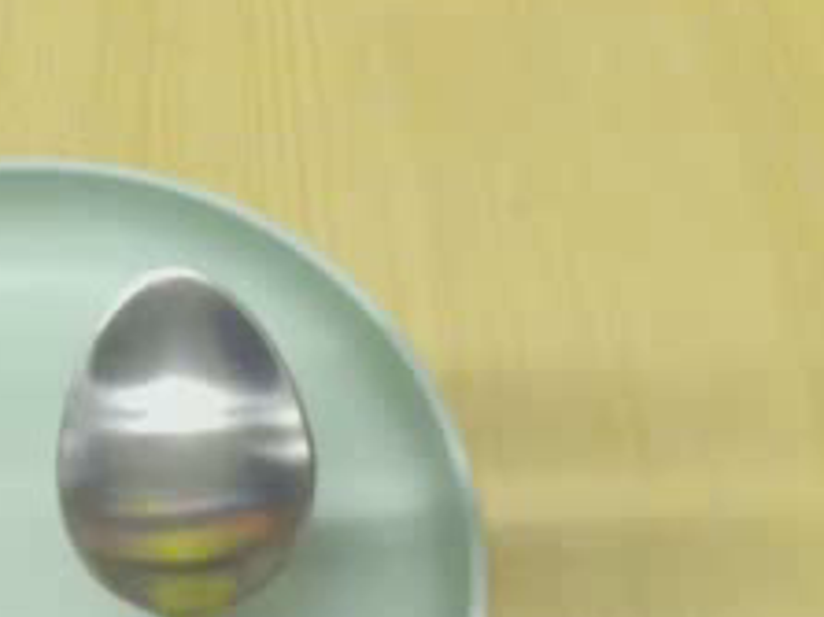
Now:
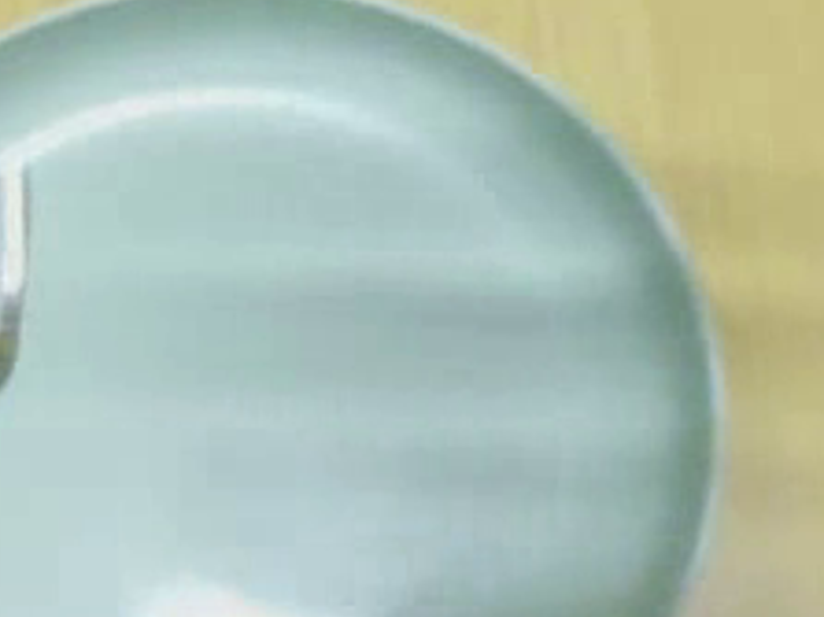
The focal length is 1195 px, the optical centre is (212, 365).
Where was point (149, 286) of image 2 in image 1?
out of view
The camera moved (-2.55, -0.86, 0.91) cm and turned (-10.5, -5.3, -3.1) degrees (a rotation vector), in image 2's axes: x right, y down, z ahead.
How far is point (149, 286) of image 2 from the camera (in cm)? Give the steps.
In image 1: out of view, so can't triangulate
Depth ≈ 26.7 cm
